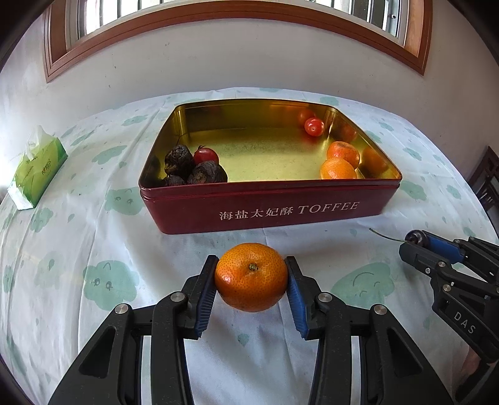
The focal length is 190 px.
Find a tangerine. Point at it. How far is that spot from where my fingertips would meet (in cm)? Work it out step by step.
Where the fingertips would meet: at (250, 261), depth ≈ 13.1 cm
Tangerine: at (250, 272), depth ≈ 9.4 cm
Ahead = object depth - fingertip depth = 9.4 - 13.1 = -3.7 cm
Right of the fingertips ≈ 0.0 cm
Down from the fingertips ≈ -0.4 cm
Straight-line distance = sqrt(ahead^2 + right^2 + down^2) = sqrt((-3.7)^2 + 0.0^2 + (-0.4)^2) = 3.7 cm
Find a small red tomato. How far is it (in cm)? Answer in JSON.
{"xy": [314, 125], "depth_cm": 25.3}
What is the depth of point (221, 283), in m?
0.096
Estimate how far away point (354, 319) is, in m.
0.063
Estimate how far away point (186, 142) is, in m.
0.245
